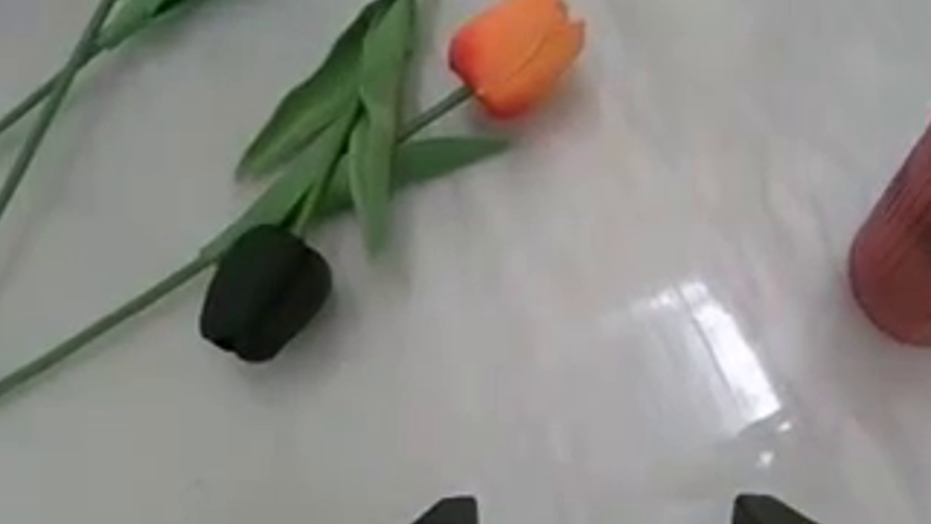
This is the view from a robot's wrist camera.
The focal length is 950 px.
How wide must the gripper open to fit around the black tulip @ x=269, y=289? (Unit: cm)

About 4.1 cm across.

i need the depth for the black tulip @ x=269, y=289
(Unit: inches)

11.6 in.

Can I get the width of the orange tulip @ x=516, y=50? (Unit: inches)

I'd say 1.6 in.

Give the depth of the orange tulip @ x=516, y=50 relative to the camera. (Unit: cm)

Depth: 30.9 cm.

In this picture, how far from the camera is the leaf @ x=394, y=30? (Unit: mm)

328 mm.

